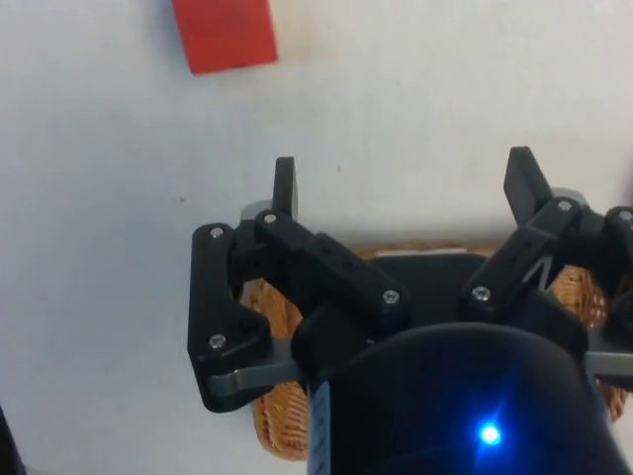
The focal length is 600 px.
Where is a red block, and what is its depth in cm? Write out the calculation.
Pixel: (224, 36)
Opposite edges: (181, 38), (272, 23)
Apparent size = √((272 − 181)² + (38 − 23)²) = 92 px
Real size ≈ 4.8 cm
Distance = focal length × real size / apparent size = 600 × 4.8 / 92 = 31.3 cm
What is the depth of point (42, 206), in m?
0.422
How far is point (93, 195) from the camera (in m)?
0.420
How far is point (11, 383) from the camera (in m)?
0.510
